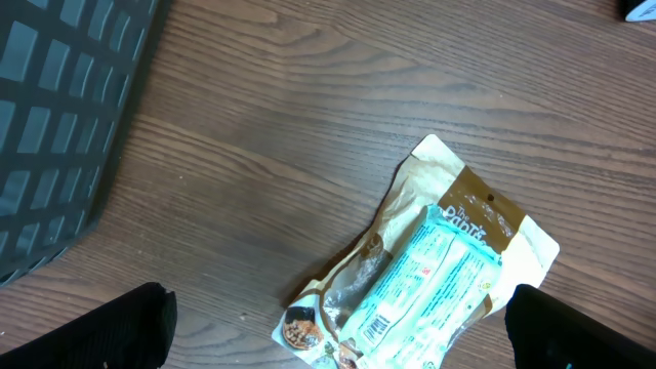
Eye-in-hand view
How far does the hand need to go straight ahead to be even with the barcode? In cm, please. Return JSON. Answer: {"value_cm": 11.0}
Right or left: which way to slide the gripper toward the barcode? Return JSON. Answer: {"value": "right"}
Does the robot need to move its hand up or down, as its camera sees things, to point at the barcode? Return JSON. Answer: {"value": "down"}
